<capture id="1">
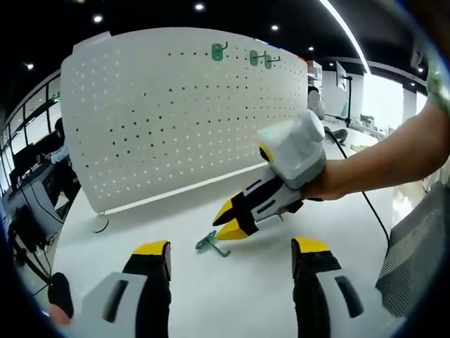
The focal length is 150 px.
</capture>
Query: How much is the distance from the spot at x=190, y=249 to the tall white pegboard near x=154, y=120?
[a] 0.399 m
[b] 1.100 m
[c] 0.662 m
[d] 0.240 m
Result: d
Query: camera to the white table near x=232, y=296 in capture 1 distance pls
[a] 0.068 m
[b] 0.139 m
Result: b
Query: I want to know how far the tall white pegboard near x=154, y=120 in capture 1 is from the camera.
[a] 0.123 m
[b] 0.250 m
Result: b
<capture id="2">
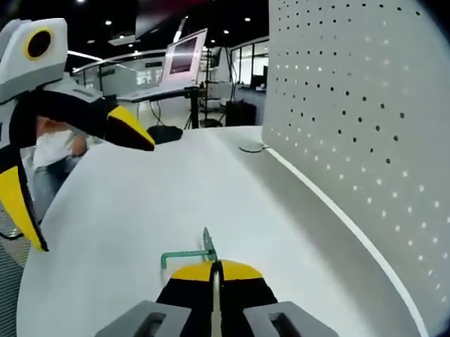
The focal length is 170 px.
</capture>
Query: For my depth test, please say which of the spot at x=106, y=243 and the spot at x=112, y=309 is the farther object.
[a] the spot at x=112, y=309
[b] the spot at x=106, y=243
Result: b
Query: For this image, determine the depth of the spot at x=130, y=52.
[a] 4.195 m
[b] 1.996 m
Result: a
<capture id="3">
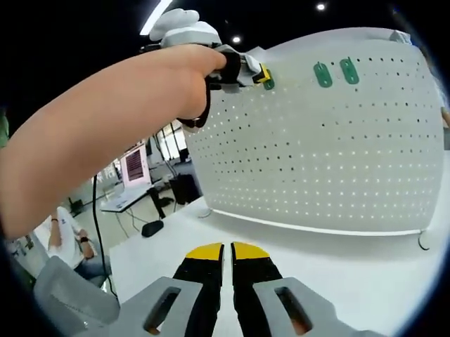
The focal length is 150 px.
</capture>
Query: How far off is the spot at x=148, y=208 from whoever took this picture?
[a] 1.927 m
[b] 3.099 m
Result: b
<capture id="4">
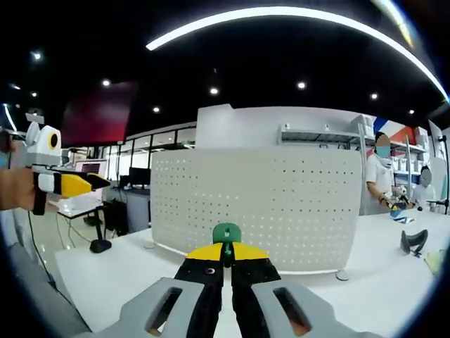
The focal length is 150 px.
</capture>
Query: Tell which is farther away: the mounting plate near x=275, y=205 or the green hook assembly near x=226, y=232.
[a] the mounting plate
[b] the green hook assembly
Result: a
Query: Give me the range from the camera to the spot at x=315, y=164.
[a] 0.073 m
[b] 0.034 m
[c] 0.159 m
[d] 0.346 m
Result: d
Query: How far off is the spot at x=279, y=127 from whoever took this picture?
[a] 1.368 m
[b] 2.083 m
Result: b
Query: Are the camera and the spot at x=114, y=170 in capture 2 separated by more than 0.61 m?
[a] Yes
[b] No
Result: b
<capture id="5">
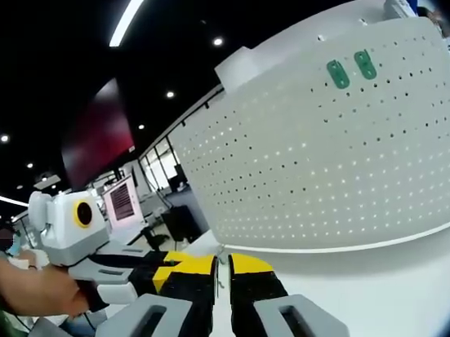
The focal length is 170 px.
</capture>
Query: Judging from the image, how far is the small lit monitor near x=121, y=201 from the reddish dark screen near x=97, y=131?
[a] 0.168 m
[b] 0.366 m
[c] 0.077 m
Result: b
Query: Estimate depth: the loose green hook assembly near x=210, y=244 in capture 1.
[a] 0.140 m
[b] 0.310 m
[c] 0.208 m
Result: c
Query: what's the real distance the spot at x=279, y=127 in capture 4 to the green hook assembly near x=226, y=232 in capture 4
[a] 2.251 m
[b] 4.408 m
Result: a
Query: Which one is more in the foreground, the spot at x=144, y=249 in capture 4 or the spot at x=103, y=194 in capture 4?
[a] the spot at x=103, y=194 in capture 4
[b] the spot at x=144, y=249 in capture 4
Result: b
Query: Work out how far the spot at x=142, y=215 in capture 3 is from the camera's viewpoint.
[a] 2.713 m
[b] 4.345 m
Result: a
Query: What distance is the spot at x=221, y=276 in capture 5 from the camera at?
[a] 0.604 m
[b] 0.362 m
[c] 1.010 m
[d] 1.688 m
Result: b
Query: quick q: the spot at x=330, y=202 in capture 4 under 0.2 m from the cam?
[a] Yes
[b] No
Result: b
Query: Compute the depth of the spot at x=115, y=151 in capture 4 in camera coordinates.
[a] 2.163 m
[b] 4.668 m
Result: b
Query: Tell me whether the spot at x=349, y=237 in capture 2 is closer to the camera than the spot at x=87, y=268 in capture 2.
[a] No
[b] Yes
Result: a
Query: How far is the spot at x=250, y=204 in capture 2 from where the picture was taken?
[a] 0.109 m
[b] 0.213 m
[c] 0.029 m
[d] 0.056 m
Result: b
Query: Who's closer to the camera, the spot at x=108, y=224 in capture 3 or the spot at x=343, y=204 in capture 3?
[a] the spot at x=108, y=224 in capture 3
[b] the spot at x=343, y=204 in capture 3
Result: b
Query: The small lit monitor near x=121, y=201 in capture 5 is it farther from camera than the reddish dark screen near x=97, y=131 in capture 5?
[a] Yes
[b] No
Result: a
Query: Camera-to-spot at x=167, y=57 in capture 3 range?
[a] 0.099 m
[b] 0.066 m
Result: b
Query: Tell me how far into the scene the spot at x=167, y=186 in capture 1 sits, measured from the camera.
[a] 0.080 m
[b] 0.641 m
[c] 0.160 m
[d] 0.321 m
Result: d
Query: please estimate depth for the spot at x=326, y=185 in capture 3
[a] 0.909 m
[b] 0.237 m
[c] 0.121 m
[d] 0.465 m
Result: b
